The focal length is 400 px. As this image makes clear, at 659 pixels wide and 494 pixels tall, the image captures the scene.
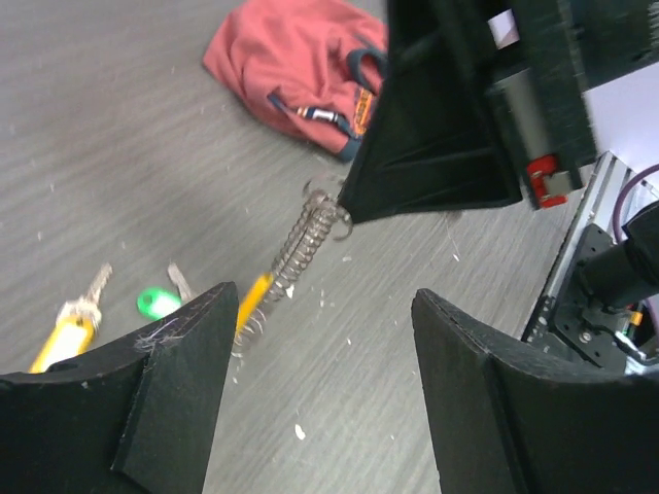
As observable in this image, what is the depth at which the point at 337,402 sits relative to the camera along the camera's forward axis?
0.979ft

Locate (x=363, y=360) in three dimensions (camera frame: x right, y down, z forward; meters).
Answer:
(0.027, 0.089, 0.322)

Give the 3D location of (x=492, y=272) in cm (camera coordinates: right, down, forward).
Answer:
(17.1, 2.5, 42.2)

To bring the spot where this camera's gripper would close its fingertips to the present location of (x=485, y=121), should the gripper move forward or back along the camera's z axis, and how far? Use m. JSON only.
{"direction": "back", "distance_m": 0.026}

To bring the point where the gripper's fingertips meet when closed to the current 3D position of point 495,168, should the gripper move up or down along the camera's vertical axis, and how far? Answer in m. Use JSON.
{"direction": "up", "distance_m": 0.046}

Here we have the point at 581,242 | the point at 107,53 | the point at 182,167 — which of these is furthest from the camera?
the point at 581,242

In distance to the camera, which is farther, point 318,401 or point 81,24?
point 81,24

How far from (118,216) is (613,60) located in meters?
0.31

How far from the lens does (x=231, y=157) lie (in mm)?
375

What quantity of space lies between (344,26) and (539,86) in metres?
0.45

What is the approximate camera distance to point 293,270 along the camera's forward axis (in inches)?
8.71

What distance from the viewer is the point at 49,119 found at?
0.33 m

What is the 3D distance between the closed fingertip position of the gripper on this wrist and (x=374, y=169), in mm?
55

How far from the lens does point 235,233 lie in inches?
13.30

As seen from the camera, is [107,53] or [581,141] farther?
[107,53]

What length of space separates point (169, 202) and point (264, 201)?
0.08 m

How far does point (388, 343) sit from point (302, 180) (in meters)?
0.17

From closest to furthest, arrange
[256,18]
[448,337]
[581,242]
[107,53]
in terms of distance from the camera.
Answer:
1. [448,337]
2. [107,53]
3. [256,18]
4. [581,242]

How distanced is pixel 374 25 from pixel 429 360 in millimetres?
505

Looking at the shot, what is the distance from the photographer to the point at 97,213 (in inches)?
11.96

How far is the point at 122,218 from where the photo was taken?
0.31m

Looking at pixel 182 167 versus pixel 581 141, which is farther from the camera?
pixel 182 167

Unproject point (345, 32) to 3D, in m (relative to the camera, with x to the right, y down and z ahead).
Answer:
(0.018, -0.258, 0.478)

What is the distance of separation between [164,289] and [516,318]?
32.9 centimetres

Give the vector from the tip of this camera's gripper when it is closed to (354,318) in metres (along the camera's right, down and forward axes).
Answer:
(0.023, 0.041, 0.188)

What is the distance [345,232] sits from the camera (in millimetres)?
379

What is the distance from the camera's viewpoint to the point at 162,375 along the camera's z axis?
0.274 ft
